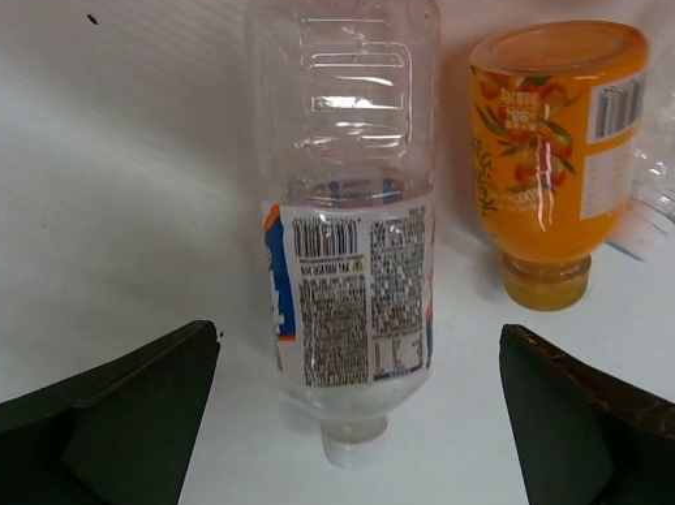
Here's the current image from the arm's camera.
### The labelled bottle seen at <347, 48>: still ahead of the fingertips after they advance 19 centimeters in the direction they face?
No

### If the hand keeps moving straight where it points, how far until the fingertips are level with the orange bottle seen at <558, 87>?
About 7.1 centimeters.

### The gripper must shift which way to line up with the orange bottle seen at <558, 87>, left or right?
Right.

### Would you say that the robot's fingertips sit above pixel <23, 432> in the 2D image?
Yes.

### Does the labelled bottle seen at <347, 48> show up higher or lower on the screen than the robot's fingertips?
Higher.

